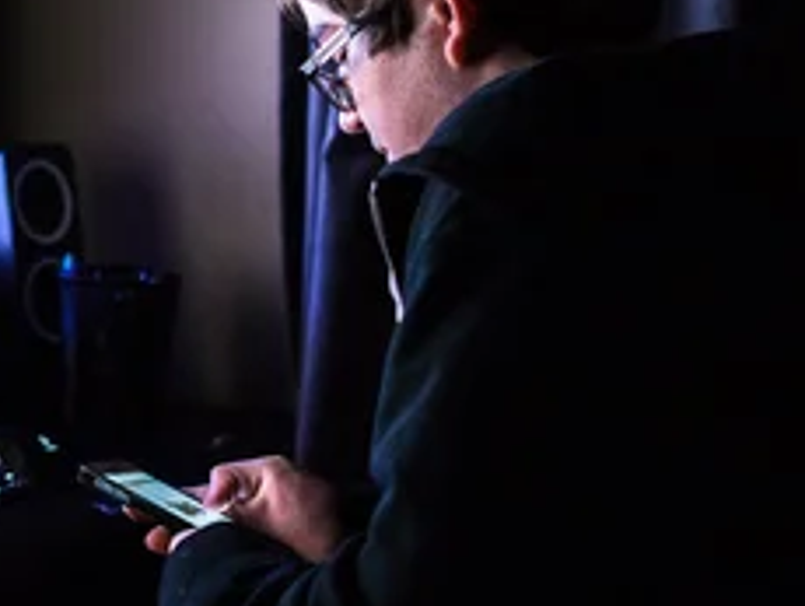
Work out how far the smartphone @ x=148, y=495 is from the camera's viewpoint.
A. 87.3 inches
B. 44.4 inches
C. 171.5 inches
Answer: A
